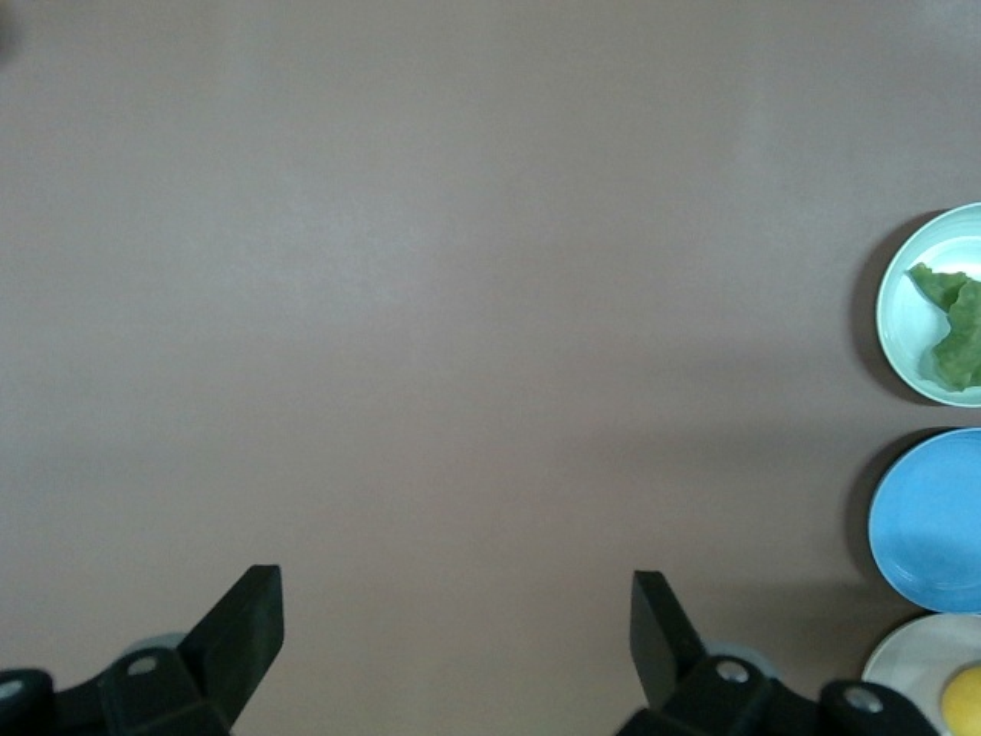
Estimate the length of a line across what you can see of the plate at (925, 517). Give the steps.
True span ≈ 17.7 cm
Edge pixels: (925, 440), (925, 607)
Span in the image = 607 − 440 = 167 px
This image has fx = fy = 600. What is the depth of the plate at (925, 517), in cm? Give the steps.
Distance from the camera = focal length × true span / span in the image = 600 × 17.7 / 167 = 63.6 cm
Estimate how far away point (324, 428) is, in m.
0.63
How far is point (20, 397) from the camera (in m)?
0.64
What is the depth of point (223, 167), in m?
0.60
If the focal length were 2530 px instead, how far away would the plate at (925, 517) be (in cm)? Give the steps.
Distance from the camera = focal length × true span / span in the image = 2530 × 17.7 / 167 = 268.1 cm
